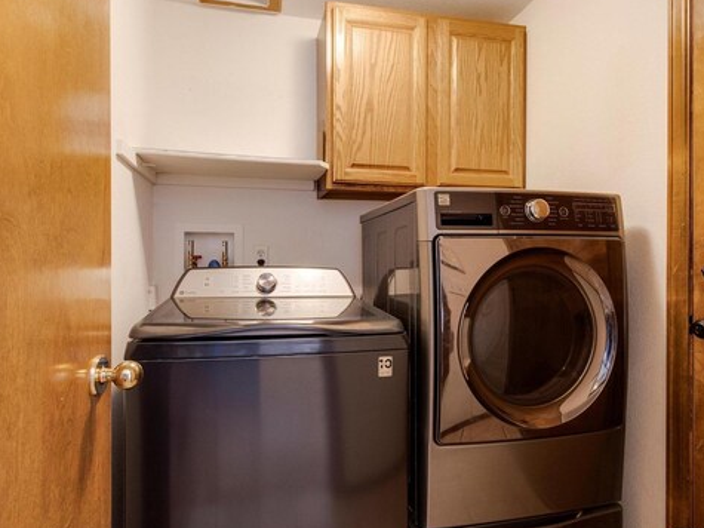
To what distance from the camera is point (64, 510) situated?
0.69 metres

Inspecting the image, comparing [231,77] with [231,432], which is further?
[231,77]

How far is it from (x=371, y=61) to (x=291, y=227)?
810 millimetres

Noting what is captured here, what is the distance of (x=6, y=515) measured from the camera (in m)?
0.54

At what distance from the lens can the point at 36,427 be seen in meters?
0.62

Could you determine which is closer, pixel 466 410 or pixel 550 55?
pixel 466 410

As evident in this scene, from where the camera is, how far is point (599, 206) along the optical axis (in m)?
1.41

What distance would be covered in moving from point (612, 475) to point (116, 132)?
194cm

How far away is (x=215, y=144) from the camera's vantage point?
6.96ft

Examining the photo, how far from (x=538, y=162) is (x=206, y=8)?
5.46 ft

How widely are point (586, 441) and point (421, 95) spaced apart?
1.47 meters

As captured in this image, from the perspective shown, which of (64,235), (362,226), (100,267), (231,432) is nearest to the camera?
(64,235)

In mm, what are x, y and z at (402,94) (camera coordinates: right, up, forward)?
(216, 710, 1916)

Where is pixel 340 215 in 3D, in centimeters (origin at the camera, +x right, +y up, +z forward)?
(-5, 23, 222)

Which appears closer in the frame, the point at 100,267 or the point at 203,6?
the point at 100,267

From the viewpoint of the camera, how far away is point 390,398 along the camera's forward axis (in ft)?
4.14

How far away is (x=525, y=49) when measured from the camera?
2.05 metres

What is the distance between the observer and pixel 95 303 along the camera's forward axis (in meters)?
0.87

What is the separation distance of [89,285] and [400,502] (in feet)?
3.28

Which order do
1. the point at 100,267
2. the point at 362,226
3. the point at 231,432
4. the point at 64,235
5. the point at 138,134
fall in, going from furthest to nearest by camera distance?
the point at 362,226 → the point at 138,134 → the point at 231,432 → the point at 100,267 → the point at 64,235

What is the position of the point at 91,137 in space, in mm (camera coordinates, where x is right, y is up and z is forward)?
(-477, 230, 854)

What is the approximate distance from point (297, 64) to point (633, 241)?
166 centimetres

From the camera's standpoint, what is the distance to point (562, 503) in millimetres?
1370
